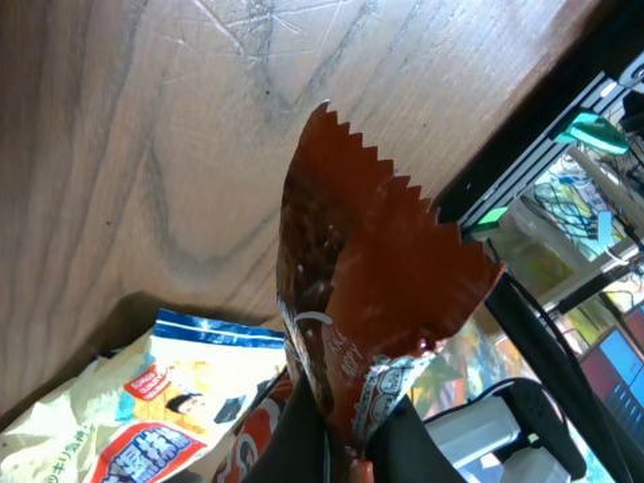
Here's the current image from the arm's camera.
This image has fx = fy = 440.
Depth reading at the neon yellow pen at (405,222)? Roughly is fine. I can't tell, because I don't see any neon yellow pen.
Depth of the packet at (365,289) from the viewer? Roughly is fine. 3 inches
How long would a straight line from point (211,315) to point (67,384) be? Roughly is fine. 3 inches
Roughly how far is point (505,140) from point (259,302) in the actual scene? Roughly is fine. 7 inches
